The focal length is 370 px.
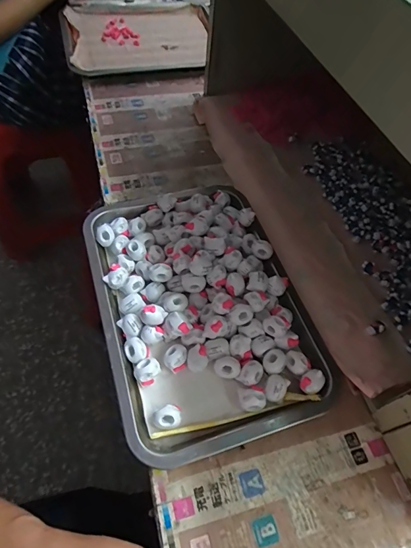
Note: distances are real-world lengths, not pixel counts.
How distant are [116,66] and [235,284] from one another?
566 millimetres

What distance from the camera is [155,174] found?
550 millimetres

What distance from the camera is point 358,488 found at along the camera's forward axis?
33.3 centimetres

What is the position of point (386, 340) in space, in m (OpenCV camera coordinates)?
(0.195, 0.072, 0.398)

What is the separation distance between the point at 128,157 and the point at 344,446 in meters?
0.47

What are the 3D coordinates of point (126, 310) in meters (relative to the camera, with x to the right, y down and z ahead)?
(-0.083, 0.039, 0.394)

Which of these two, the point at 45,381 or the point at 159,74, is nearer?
the point at 159,74

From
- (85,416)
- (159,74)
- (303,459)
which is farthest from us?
(85,416)

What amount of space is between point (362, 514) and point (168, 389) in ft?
0.66

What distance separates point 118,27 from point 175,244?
0.67 metres

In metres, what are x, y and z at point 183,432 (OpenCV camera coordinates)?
(-0.020, 0.146, 0.341)

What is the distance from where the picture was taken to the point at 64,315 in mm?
1188

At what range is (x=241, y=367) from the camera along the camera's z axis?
371mm

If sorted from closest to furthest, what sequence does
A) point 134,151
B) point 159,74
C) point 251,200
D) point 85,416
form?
point 251,200
point 134,151
point 159,74
point 85,416

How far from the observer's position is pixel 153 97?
0.67 metres

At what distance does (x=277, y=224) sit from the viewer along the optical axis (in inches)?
19.61

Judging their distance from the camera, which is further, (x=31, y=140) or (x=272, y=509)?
(x=31, y=140)

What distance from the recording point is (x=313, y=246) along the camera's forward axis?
0.47 meters

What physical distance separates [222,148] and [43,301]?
881mm

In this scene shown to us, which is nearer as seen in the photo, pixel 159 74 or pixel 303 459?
pixel 303 459

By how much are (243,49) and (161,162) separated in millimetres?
219

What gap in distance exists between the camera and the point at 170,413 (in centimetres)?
33.4

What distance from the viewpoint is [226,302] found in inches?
14.97
